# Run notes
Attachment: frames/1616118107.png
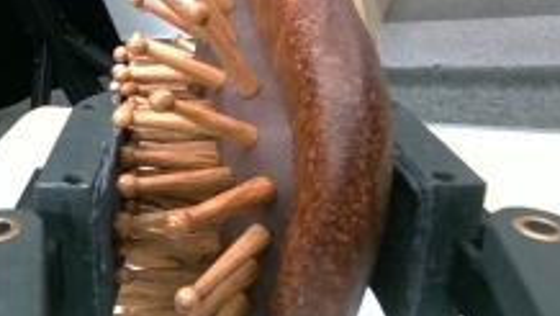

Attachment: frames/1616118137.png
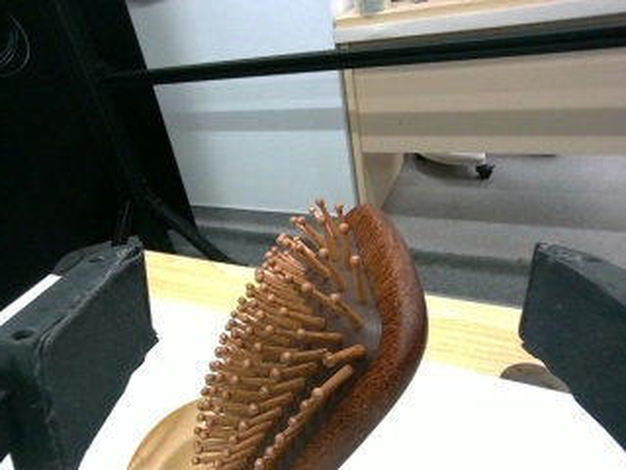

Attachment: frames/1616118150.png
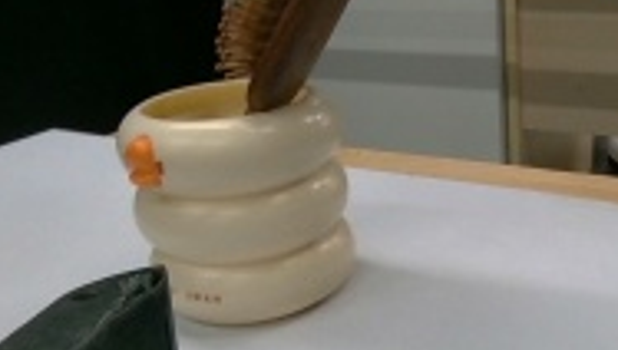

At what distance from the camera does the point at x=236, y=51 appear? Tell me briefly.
I'd say 331 mm.
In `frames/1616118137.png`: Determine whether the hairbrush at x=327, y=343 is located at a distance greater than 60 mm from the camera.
yes
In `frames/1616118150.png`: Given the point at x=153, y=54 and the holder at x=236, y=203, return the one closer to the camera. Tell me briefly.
The nearer one is the holder at x=236, y=203.
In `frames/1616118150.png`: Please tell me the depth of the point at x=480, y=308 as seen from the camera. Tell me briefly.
It's roughly 330 mm from the lens.
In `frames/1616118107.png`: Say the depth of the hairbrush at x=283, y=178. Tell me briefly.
The camera is 78 mm from the hairbrush at x=283, y=178.
